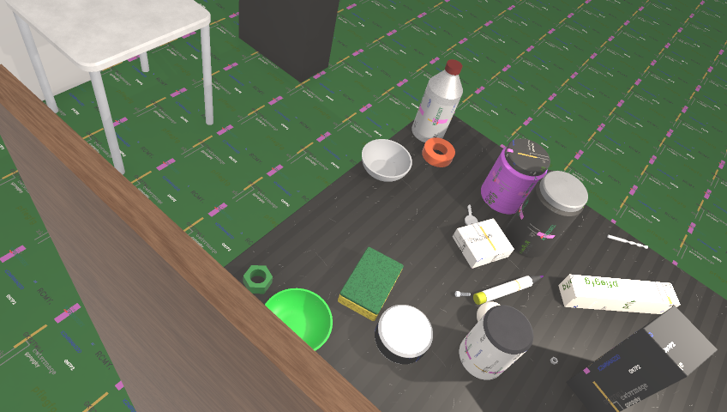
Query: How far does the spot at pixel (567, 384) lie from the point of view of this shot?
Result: 813mm
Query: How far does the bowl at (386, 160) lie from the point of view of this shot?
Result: 1029mm
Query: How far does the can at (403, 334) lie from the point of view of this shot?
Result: 775mm
